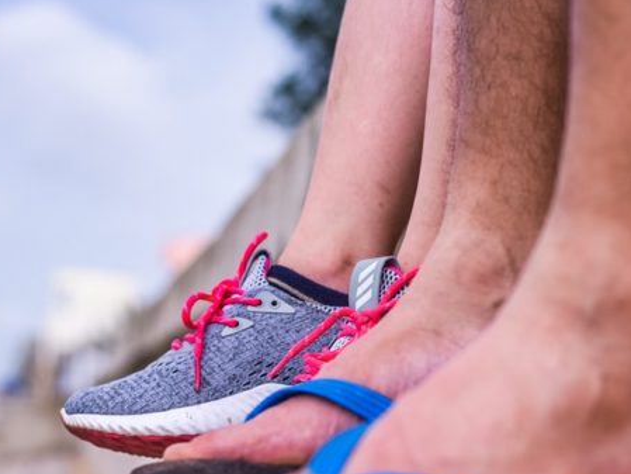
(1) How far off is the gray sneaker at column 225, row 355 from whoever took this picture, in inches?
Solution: I'd say 35.4 inches.
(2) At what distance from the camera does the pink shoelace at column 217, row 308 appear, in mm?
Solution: That's 923 millimetres.
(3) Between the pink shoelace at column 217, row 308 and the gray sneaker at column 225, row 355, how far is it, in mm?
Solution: I'd say 38 millimetres.
